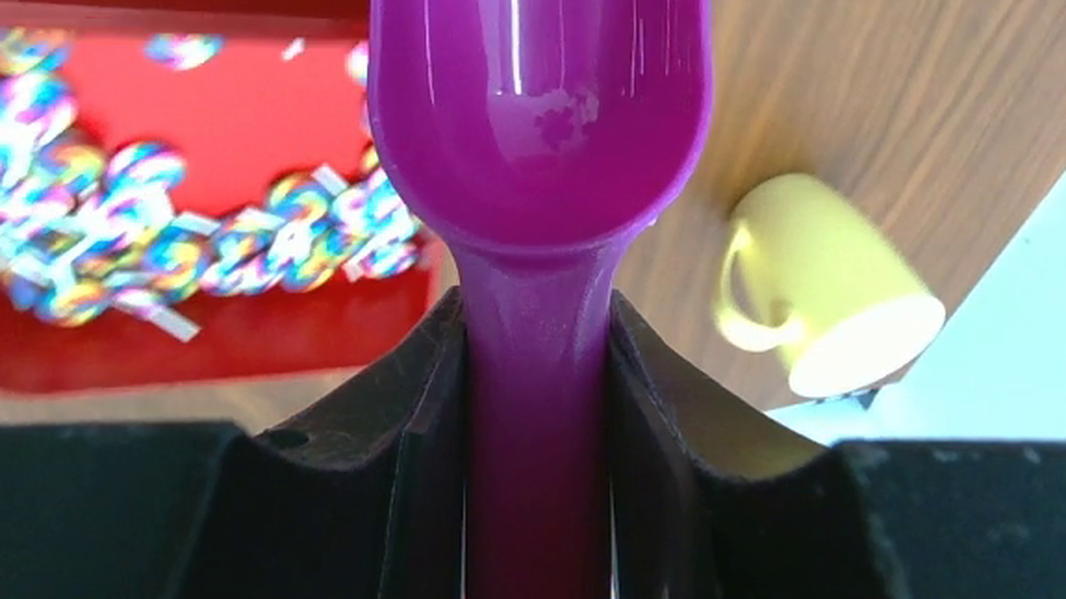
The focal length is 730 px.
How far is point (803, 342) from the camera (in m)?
0.35
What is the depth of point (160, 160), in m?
0.29
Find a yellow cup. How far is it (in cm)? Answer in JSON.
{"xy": [827, 290], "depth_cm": 35.1}
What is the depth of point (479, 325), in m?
0.11
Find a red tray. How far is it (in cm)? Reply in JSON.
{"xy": [141, 104], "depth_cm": 27.8}
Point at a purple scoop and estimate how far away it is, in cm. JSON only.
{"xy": [540, 30], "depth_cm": 11.0}
